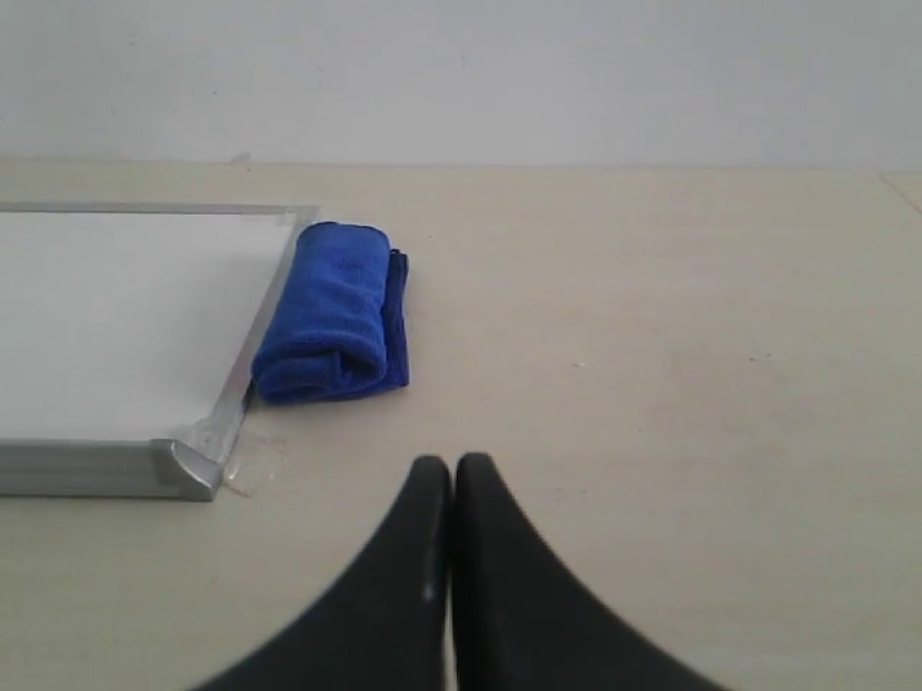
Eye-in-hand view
<question>I want a half-size crop that excludes the part of the whiteboard @ (123, 324). Which half do I discard, right or left?</question>
<answer>left</answer>
<question>Rotate the picture 90 degrees anticlockwise: which edge, top or bottom, is the whiteboard @ (123, 324) now closer to?</question>
<answer>bottom</answer>
